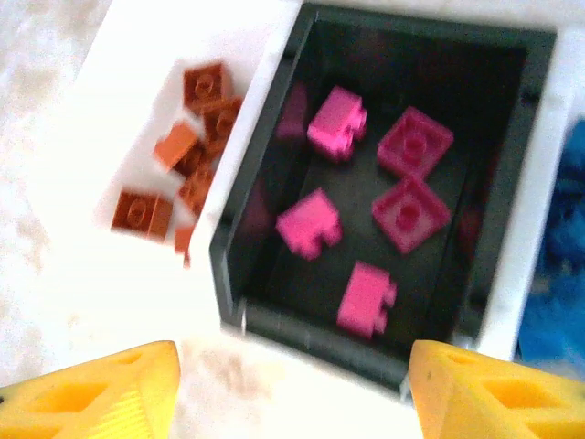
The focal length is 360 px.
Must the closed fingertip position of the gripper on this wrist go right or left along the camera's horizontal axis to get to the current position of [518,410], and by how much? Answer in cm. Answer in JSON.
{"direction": "right", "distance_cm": 3.7}

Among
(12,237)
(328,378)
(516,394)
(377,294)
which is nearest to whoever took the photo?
(516,394)

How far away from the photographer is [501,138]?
6.18 inches

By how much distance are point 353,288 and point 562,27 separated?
0.497 ft

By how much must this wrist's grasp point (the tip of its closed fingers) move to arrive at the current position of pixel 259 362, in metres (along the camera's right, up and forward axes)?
(-0.022, -0.054, 0.138)

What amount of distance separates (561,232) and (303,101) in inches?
5.65

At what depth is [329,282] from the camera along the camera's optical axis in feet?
0.747

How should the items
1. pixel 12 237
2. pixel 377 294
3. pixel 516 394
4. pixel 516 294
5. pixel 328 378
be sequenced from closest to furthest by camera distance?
pixel 516 394, pixel 516 294, pixel 377 294, pixel 328 378, pixel 12 237

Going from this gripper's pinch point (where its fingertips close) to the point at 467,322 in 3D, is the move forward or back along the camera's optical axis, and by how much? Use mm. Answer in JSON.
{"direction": "forward", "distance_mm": 45}

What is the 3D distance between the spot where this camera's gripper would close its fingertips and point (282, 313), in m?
0.099

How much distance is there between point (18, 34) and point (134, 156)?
0.734 feet

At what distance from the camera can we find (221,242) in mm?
168

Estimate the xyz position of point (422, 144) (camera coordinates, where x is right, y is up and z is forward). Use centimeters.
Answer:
(7.6, 4.7, 21.1)

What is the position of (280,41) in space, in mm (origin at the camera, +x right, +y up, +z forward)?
(-6, 94, 185)

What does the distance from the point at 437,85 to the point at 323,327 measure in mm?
147

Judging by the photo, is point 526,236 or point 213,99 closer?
point 526,236

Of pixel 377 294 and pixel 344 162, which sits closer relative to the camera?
pixel 377 294

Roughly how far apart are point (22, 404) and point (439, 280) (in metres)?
0.198

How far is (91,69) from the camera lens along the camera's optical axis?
0.695 feet

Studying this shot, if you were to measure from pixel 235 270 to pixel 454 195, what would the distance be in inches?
5.54

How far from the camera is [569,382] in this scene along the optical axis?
0.068 m

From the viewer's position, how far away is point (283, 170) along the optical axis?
20.3 cm

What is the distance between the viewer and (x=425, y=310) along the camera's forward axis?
0.693 feet

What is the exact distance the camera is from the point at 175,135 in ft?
0.795

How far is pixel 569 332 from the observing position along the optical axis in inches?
5.53

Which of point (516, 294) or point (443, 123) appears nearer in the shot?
point (516, 294)

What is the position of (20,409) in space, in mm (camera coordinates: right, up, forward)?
(-46, -31, 60)
